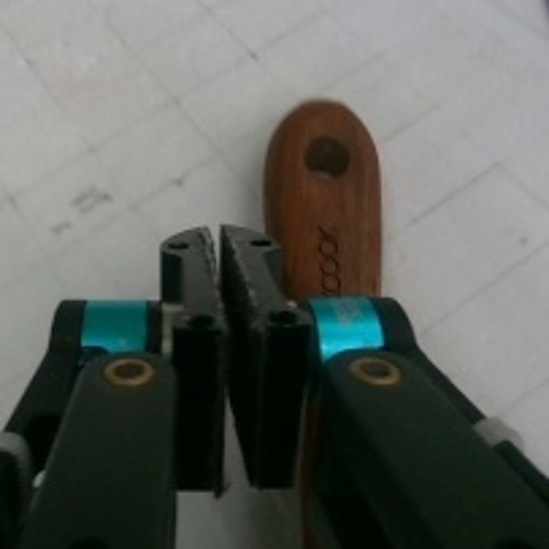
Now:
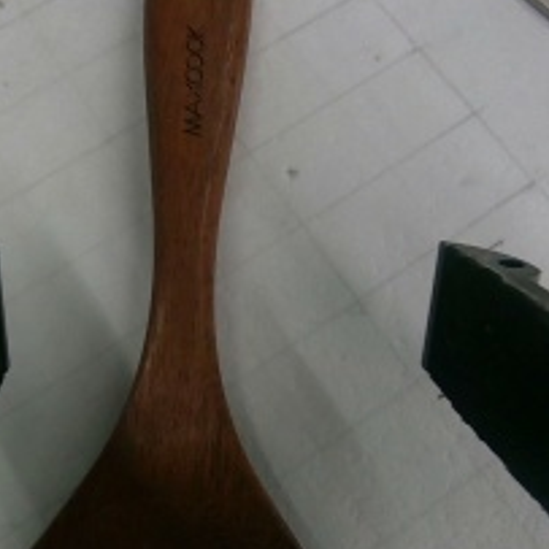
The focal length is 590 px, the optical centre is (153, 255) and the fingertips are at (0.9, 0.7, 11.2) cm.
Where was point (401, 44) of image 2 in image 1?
out of view
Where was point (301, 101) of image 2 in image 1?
[442, 293]
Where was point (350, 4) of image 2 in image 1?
[482, 181]
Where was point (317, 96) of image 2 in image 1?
[460, 287]
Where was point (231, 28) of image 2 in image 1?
[365, 226]
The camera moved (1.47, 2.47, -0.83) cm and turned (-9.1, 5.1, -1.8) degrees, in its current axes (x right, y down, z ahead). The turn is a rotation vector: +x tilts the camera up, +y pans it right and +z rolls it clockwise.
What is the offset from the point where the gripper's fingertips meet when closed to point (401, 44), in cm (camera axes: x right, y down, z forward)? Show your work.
Same point in image 1: out of view, so can't triangulate
Depth ≈ 13.4 cm
Right of the camera = (x - centre x) * depth / focal length = (401 - 153) * 13.4 / 590 = 5.6 cm
Down from the camera = (y - centre y) * depth / focal length = (44 - 255) * 13.4 / 590 = -4.8 cm
From the fingertips = (right, down, depth) - fingertips = (5.6, -4.8, 13.4) - (0.9, 0.7, 11.2) = (4.7, -5.5, 2.2) cm
Would closing now pinch that exact spot? no
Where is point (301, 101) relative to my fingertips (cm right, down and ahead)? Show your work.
Same point in image 1: (442, 293)
Lens distortion: small
Without the rotation = (442, 293) rotated by (9.1, -5.1, 1.8) degrees = (380, 207)
Shift in y = 207 - 101 = 106 px
Pixels from centre = 207 - 255 = -48 px
Depth = (focal length * move down - pixels from centre * move ahead) / shift = (590 * 2.47 - (-48) * (-0.83)) / 106 = (1457.3 - 39.84) / 106 = 1417.46 / 106 = 13.4 cm
Right of the camera = (x - centre x) * depth / focal length = (301 - 153) * 13.4 / 590 = 3.4 cm
Down from the camera = (y - centre y) * depth / focal length = (101 - 255) * 13.4 / 590 = -3.5 cm
From the fingertips = (right, down, depth) - fingertips = (3.4, -3.5, 13.4) - (0.9, 0.7, 11.2) = (2.5, -4.2, 2.2) cm
Would closing now pinch that exact spot? no
